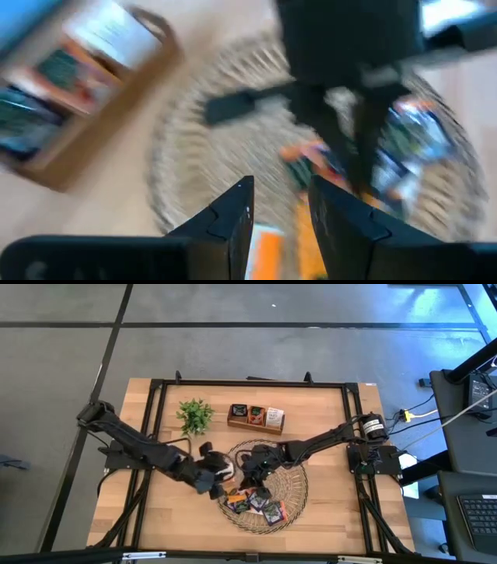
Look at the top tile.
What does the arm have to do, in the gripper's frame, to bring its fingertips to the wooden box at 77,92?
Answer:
left: 0.220 meters, up: 0.008 meters and forward: 0.206 meters
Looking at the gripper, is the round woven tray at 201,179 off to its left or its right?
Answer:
left
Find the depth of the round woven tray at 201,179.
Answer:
about 0.284 meters
